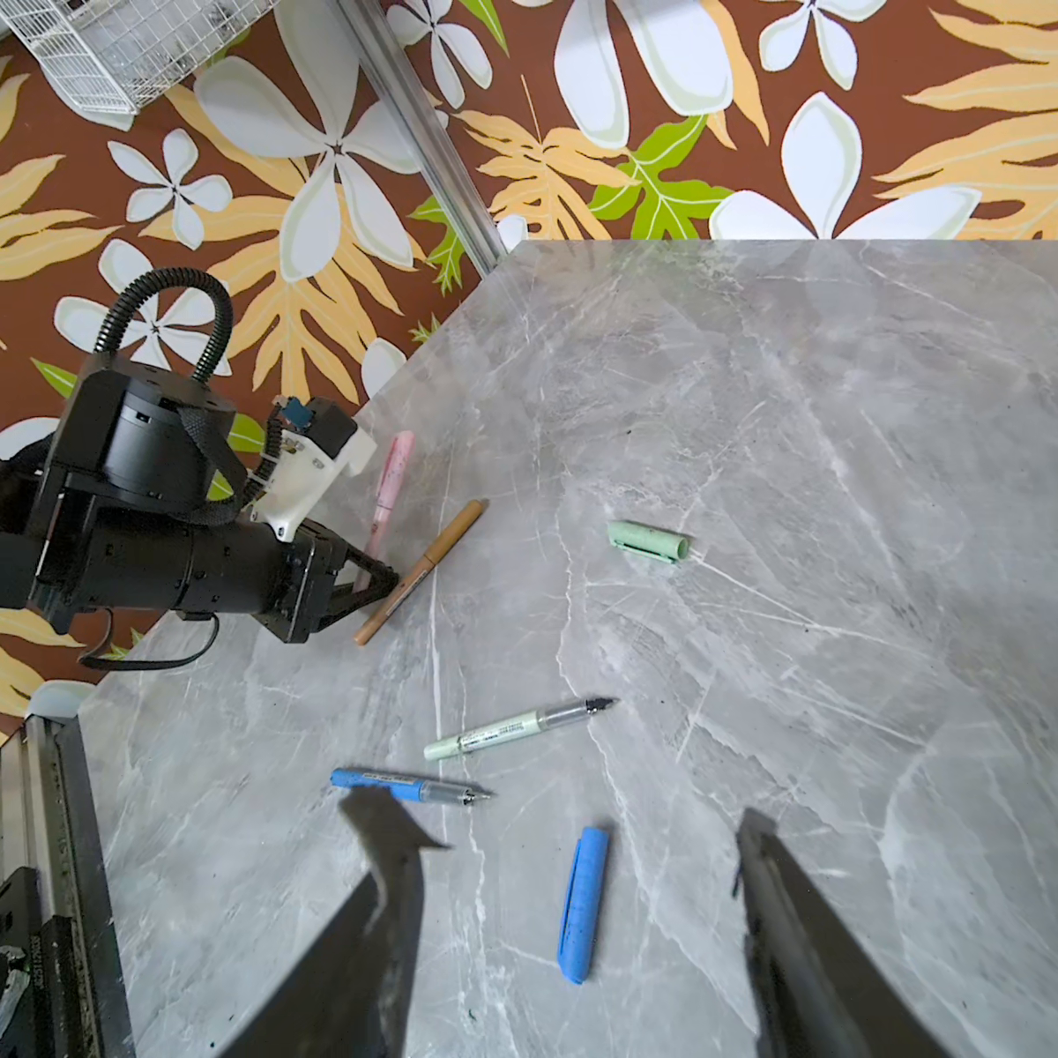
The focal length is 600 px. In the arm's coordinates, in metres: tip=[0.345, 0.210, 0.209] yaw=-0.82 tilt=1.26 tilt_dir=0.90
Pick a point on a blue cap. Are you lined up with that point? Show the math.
Blue cap: at (582, 902)
Spot straight below the gripper: (790, 1015)
Gap right in the image ≈ -0.081 m
Gap up in the image ≈ 0.042 m
Image right, in the arm's axes = (cos(yaw), sin(yaw)) = (cos(-0.82), sin(-0.82)) = (0.682, -0.731)
Image up, in the arm's axes = (-sin(yaw), cos(yaw)) = (0.731, 0.682)
Move = gap right × image right + gap up × image up = -0.081 × (0.682, -0.731) + 0.042 × (0.731, 0.682) = (-0.025, 0.088) m
Target = tip + move = (0.345, 0.210) + (-0.025, 0.088) = (0.320, 0.298) m
Distance to move = √((-0.025)² + 0.088²) = 0.091 m
Lined up (within 0.02 m)? 0.091 ≥ 0.02, so no
